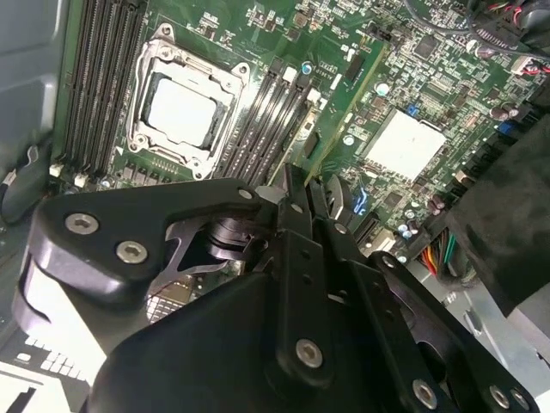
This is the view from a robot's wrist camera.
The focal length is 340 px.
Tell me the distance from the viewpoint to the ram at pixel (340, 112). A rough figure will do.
Close to 10 inches.
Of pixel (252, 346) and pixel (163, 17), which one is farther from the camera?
It would be pixel (163, 17).
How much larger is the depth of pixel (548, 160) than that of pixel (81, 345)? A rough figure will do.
by 5 inches
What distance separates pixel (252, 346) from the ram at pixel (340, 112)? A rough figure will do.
Just about 8 inches.
